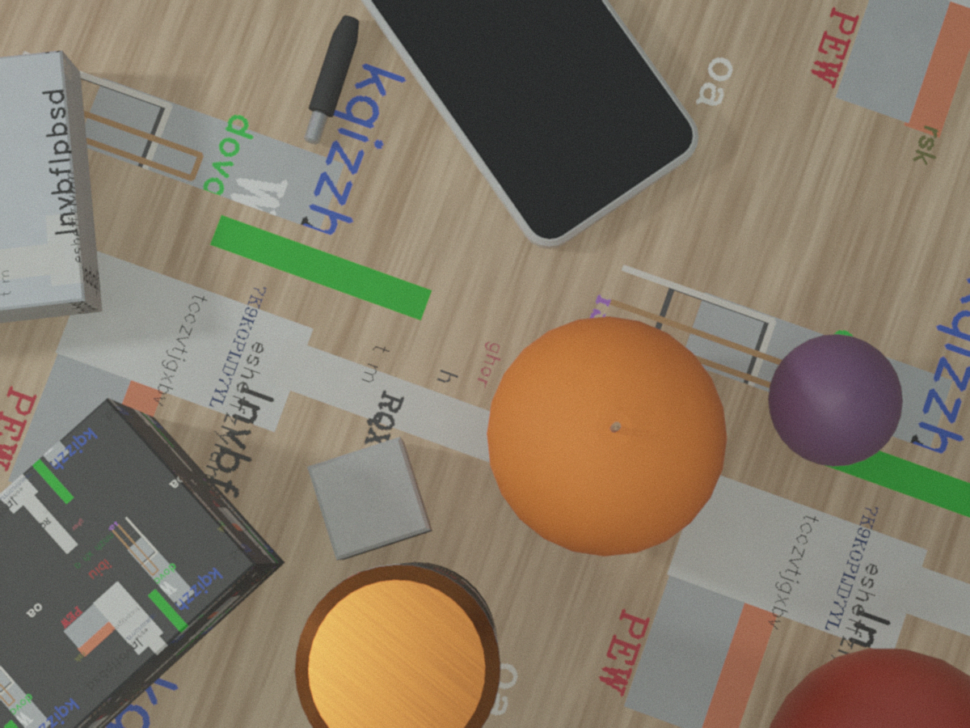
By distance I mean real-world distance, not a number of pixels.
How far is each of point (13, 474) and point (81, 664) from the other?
0.340 feet

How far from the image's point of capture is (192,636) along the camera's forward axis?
0.543m

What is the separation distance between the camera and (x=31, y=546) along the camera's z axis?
0.507m

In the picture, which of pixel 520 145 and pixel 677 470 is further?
pixel 520 145

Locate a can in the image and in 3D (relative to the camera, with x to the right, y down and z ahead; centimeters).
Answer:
[399,652], at (-2.2, 7.4, 44.6)

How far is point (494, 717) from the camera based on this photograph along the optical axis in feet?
1.890

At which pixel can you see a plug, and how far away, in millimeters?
(332, 77), 590 millimeters

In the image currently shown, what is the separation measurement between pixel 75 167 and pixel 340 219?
0.293 feet

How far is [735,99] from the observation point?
1.964 feet

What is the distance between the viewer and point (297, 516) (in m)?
0.583

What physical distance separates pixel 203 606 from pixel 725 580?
178mm

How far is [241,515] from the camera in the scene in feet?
1.894

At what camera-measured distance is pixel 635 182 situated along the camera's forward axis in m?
0.587

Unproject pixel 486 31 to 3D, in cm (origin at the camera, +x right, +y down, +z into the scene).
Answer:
(0.0, -11.3, 59.3)

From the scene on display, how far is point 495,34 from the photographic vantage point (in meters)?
0.592

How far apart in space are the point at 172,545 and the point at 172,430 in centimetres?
8.6

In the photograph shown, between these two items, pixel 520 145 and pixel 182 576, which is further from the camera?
pixel 520 145

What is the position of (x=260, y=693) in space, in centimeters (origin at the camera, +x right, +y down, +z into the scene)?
(-7.4, 10.9, 57.7)
